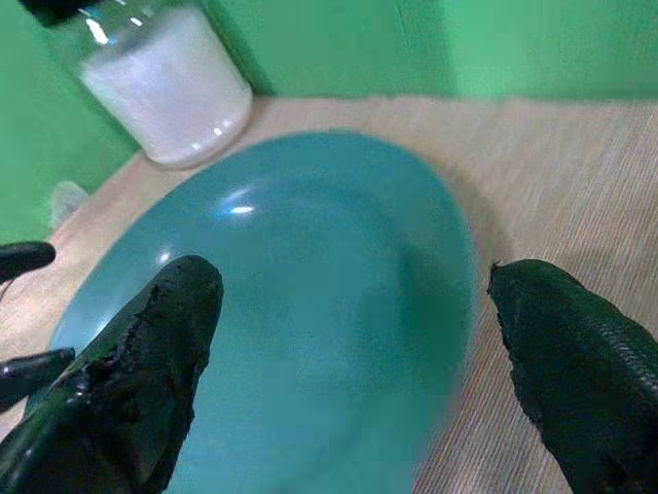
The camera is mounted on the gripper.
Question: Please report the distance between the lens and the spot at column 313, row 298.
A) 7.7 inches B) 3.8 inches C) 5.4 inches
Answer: A

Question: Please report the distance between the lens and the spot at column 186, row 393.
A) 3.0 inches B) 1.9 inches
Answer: A

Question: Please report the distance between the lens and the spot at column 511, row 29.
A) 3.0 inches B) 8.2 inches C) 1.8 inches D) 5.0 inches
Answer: B

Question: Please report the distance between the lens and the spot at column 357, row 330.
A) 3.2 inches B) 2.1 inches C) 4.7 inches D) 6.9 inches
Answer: D

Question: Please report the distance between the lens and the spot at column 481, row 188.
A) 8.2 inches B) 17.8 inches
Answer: A

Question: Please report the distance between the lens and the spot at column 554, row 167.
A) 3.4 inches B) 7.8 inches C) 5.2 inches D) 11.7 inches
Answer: B

